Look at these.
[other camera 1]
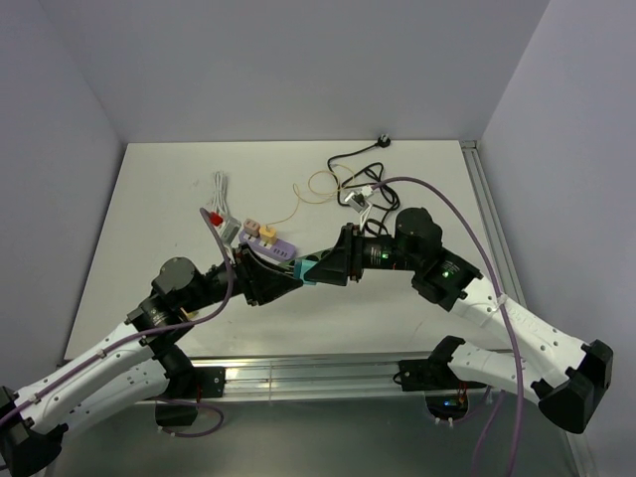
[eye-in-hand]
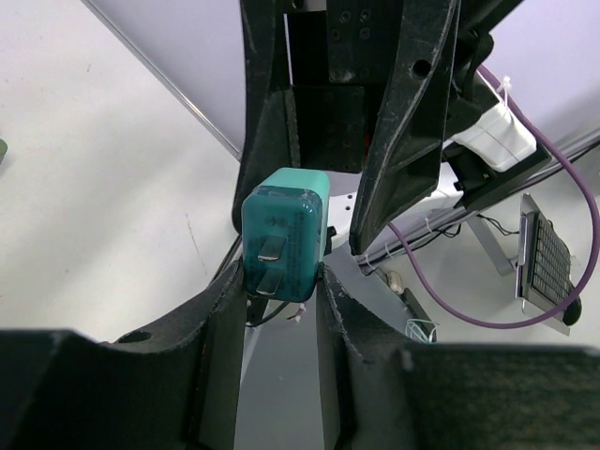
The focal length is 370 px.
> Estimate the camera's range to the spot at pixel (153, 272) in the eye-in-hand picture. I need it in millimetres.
about 449 mm
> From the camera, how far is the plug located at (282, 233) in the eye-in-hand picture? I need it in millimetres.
about 127 mm
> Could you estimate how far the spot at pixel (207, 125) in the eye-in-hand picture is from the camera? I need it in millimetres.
about 715 mm
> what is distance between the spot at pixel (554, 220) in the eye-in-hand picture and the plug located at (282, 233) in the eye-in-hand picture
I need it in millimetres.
about 909 mm
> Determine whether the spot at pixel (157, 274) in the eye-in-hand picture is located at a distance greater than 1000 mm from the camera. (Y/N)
N
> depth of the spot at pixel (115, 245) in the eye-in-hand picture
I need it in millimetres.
about 430 mm
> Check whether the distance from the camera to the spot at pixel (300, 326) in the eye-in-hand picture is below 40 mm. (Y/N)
N
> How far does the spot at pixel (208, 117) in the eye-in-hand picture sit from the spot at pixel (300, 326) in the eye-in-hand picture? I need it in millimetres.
about 756 mm
